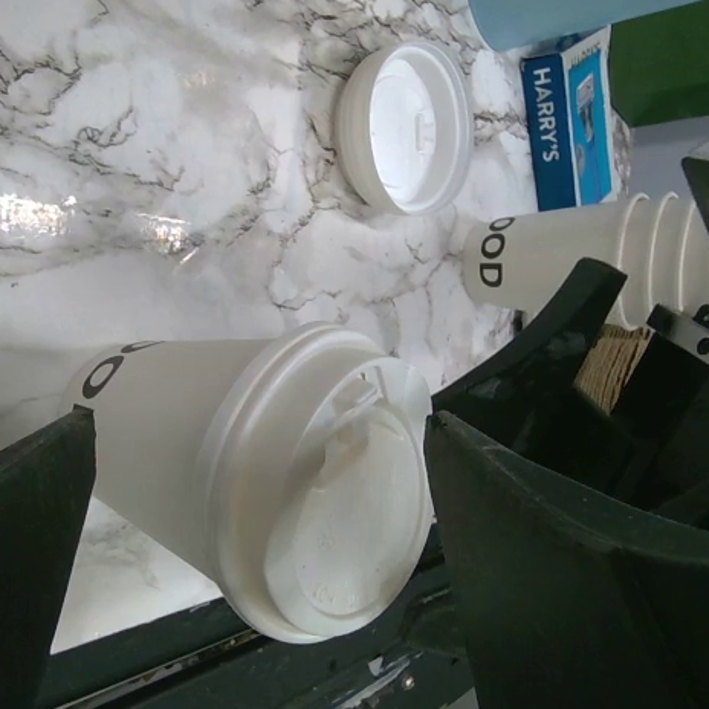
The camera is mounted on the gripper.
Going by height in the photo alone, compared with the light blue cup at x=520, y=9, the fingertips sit lower.
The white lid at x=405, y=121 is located 242mm from the end effector's fingertips.
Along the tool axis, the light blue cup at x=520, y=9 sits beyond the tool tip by 357mm.
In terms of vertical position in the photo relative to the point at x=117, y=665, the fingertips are further up.
